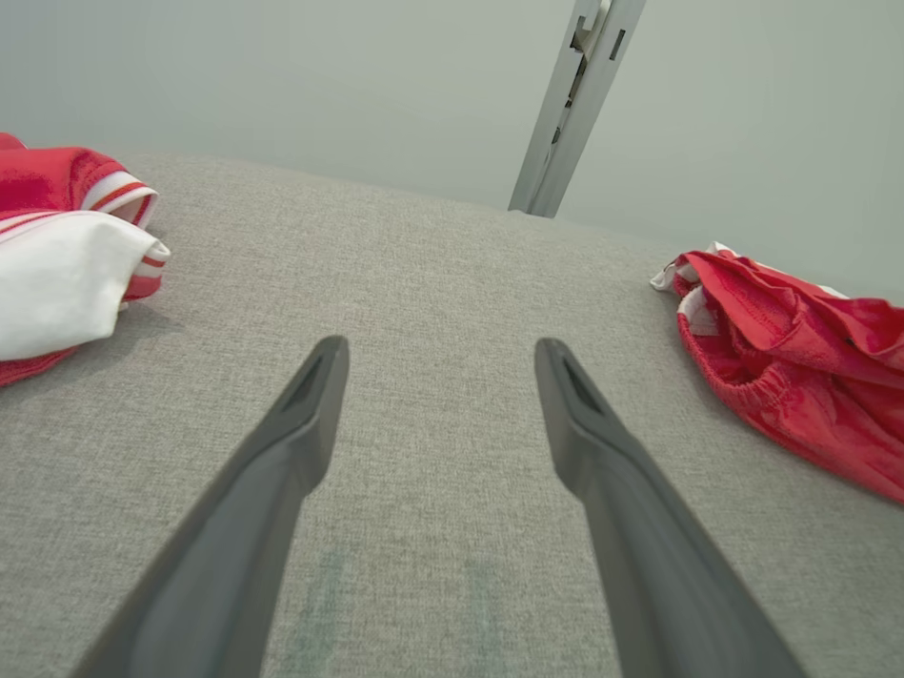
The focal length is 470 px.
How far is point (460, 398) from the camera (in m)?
0.210
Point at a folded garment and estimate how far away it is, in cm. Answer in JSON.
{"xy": [846, 381], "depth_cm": 21.6}
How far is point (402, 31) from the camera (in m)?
0.548
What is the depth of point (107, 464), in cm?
15.9
